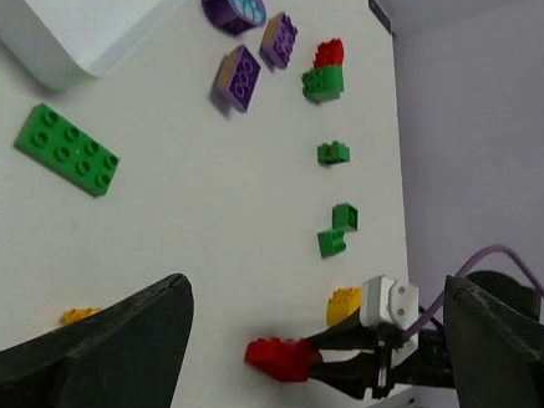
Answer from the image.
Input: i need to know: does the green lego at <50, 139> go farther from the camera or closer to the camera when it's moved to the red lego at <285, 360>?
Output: farther
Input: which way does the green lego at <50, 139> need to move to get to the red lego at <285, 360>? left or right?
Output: right
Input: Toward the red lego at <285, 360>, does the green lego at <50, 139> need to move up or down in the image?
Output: down
